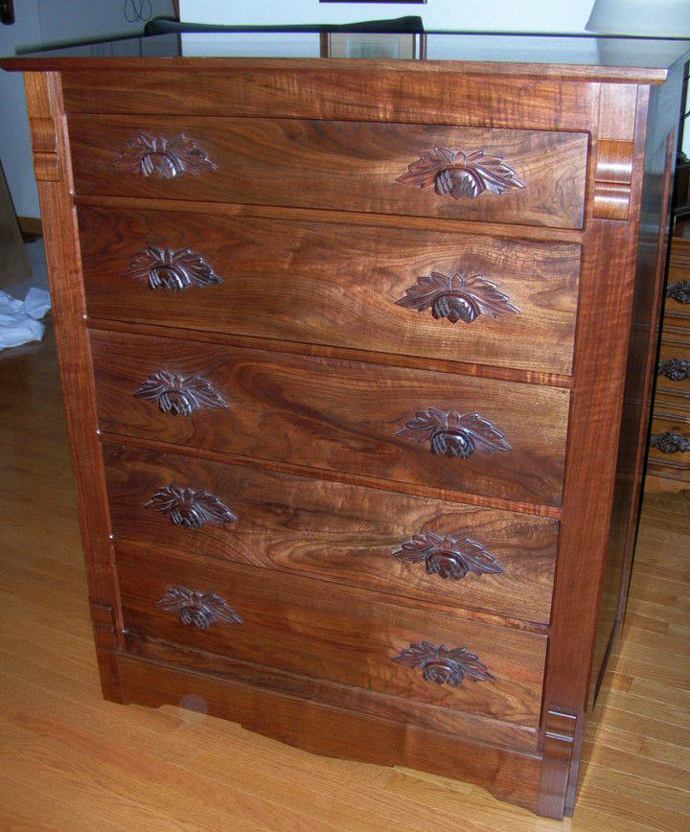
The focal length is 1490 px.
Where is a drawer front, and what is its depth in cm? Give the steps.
Position in the image: (337, 165)
Edges: (73, 150), (583, 180)
Apparent size = sqrt((583 - 73)**2 + (180 - 150)**2) = 511 px
Actual size ~ 77.8 cm
Distance from the camera = focal length * actual size / apparent size = 1490 * 77.8 / 511 = 226.9 cm
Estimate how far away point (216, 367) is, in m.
2.480
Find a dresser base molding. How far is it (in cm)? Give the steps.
Position in the image: (334, 731)
Edges: (120, 674), (557, 816)
Apparent size = sqrt((557 - 120)**2 + (816 - 674)**2) = 459 px
Actual size ~ 81.2 cm
Distance from the camera = focal length * actual size / apparent size = 1490 * 81.2 / 459 = 263.6 cm
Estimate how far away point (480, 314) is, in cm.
227.7
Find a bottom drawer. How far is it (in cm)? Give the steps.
Position in the image: (333, 635)
Edges: (120, 583), (540, 683)
Apparent size = sqrt((540 - 120)**2 + (683 - 583)**2) = 432 px
Actual size ~ 74.6 cm
Distance from the camera = focal length * actual size / apparent size = 1490 * 74.6 / 432 = 257.3 cm
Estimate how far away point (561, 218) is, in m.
2.187
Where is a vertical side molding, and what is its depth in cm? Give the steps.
Position in the image: (584, 433)
Edges: (555, 813), (624, 88)
Apparent size = sqrt((624 - 555)**2 + (813 - 88)**2) = 728 px
Actual size ~ 111.0 cm
Distance from the camera = focal length * actual size / apparent size = 1490 * 111.0 / 728 = 227.2 cm
